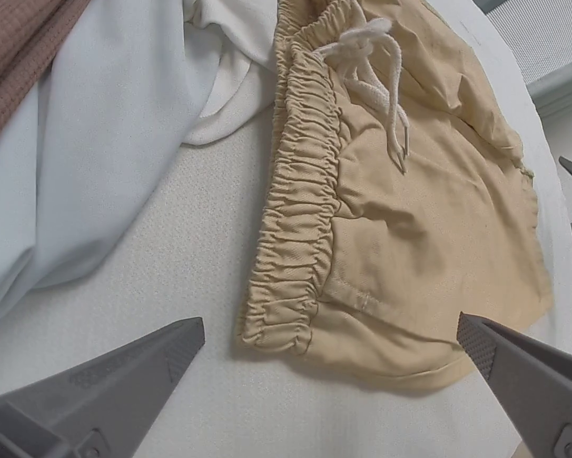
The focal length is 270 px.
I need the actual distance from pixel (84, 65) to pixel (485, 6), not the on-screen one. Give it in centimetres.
About 157.2 centimeters.
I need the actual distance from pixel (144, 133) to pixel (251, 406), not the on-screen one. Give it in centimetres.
About 11.4 centimeters.
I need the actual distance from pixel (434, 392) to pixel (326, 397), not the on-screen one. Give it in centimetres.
About 9.5 centimeters.
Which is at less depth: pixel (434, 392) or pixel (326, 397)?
Pixel (326, 397).
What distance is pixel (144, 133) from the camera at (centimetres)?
About 9.3 centimeters.
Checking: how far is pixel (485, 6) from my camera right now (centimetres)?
About 79.9 centimeters.
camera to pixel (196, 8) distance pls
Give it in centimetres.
About 9.7 centimeters.
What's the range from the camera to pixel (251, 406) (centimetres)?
About 10.5 centimeters.
